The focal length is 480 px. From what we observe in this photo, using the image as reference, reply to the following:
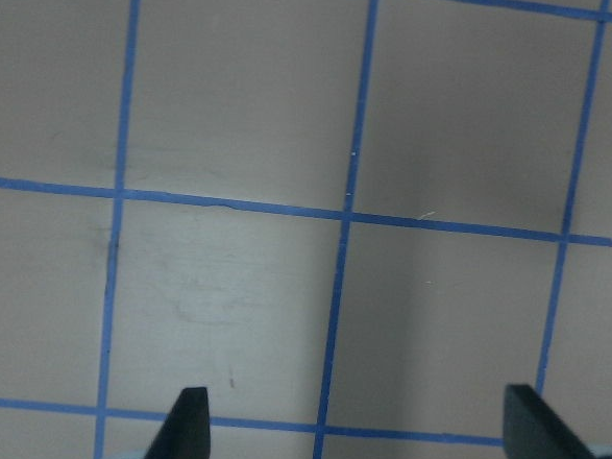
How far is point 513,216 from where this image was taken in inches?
20.47

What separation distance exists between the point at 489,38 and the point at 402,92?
0.107 m

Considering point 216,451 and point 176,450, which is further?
point 216,451

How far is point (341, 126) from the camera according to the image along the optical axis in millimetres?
506

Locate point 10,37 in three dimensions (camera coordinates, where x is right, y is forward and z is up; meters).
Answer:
(-0.299, 0.489, 0.195)

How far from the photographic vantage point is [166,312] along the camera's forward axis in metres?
0.524

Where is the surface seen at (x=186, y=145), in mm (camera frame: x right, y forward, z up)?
(-125, 505, 88)

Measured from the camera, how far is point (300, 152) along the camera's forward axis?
50.8cm

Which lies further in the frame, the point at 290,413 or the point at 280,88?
the point at 290,413

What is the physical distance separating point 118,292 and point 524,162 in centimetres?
45.8

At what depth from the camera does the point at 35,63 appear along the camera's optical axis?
0.493 m

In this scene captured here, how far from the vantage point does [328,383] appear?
0.536m

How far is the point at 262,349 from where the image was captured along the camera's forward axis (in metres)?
0.530

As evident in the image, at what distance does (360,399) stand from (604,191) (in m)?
0.353

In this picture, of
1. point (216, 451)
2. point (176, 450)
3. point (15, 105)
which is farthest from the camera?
point (216, 451)

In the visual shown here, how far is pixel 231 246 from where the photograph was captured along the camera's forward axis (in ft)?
1.697

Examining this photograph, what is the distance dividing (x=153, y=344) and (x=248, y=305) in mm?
111

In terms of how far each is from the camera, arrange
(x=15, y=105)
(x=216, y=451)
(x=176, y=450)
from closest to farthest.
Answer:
1. (x=176, y=450)
2. (x=15, y=105)
3. (x=216, y=451)

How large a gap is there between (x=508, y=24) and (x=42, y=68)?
484 millimetres

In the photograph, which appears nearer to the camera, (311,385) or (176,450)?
(176,450)

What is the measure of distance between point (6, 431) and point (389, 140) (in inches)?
20.53

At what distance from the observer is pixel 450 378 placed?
0.538 m

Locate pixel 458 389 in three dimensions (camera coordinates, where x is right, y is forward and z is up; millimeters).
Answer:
(171, 540, -180)
